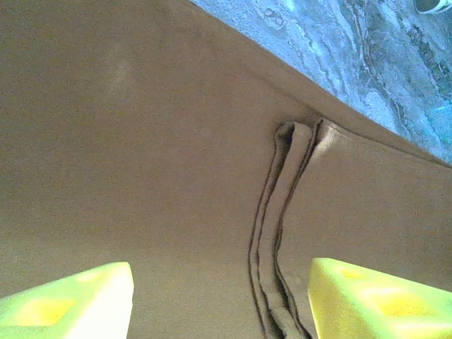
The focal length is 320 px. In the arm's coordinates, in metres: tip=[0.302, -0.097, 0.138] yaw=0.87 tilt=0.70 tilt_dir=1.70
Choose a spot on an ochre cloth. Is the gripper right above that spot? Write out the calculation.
Ochre cloth: at (118, 118)
Spot straight below the gripper: (122, 221)
Error right in the picture ≈ -0.004 m
Error up in the picture ≈ 0.066 m
Picture right, in the arm's axes = (cos(yaw), sin(yaw)) = (cos(0.87), sin(0.87)) = (0.645, 0.764)
Picture up, in the arm's axes = (-sin(yaw), cos(yaw)) = (-0.764, 0.645)
Move = error right × picture right + error up × picture up = -0.004 × (0.645, 0.764) + 0.066 × (-0.764, 0.645) = (-0.053, 0.040) m
Goal = tip + move = (0.302, -0.097) + (-0.053, 0.040) = (0.249, -0.057) m
Distance to move = √((-0.053)² + 0.040²) = 0.066 m
Lined up (within 0.02 m)? 0.066 ≥ 0.02, so no
